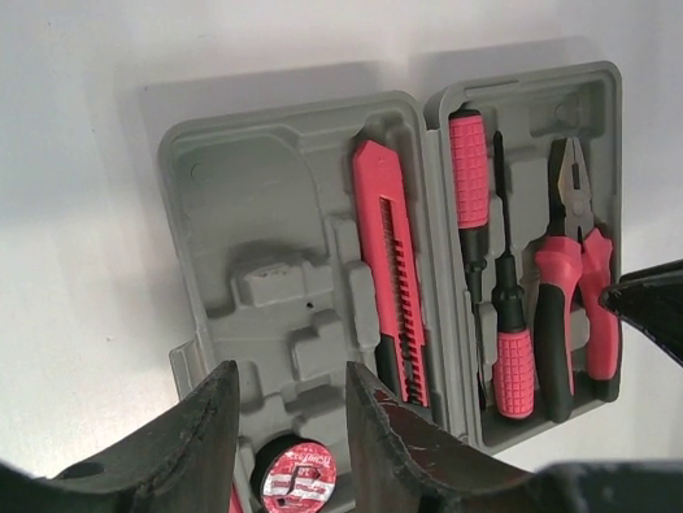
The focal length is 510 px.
### From the camera's view, does the thick red-handled screwdriver at pixel <468, 156> add to the count of things on the gripper's right side?
Yes.

### Would the NumPy slice img[:, :img.shape[1] // 2] include the thin red-handled screwdriver at pixel <508, 312>?
No.

